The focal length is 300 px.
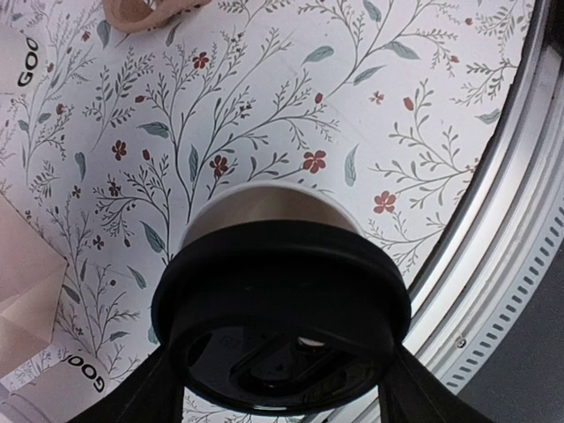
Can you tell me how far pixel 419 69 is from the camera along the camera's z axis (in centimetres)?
20.2

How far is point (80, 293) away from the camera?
26.8cm

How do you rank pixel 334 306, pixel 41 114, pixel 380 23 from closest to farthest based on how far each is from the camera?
pixel 334 306 → pixel 380 23 → pixel 41 114

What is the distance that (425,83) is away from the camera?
0.666 ft

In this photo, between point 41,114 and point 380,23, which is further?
point 41,114

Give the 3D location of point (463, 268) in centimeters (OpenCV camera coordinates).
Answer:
(16.0, 5.3, 22.3)

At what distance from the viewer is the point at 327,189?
225mm

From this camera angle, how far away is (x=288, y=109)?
0.715 feet

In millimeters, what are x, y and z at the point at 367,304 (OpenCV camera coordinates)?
(22, 25, 72)

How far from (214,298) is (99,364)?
1.097ft

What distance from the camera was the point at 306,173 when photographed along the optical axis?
0.737 feet

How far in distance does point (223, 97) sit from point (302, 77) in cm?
6.3

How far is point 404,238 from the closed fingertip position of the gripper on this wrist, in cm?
16.7

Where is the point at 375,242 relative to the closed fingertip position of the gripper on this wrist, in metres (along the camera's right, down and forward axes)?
(0.076, -0.024, 0.134)

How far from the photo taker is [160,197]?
0.785ft

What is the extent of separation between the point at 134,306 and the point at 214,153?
0.170 meters

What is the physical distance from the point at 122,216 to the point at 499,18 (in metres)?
0.388

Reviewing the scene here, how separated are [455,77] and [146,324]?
35.8 cm

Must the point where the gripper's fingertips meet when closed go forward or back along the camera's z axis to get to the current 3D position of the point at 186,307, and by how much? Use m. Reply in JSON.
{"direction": "back", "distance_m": 0.020}

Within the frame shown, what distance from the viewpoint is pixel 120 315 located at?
26.6cm

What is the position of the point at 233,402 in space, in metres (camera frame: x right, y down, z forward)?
(-0.016, 0.070, 0.091)

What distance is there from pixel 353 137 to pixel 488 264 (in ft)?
0.548

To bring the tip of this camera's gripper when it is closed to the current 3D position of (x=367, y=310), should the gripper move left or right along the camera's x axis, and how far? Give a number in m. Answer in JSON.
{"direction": "right", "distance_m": 0.022}

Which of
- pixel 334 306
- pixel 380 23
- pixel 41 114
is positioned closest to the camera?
pixel 334 306

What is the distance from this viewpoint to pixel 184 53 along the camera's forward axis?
21.7 centimetres

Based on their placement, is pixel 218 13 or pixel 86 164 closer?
pixel 218 13
